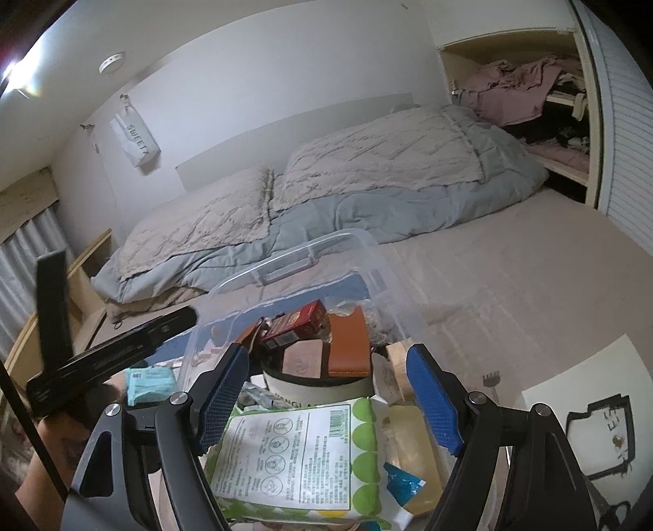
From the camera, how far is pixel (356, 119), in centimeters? The depth is 96.1 cm.
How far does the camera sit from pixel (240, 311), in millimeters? I'd estimate 626 mm.
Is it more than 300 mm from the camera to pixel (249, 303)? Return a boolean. True
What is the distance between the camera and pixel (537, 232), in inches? Estimated at 19.5 in.
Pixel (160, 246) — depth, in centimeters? 74.4 cm, roughly.
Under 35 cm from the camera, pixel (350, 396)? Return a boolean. True
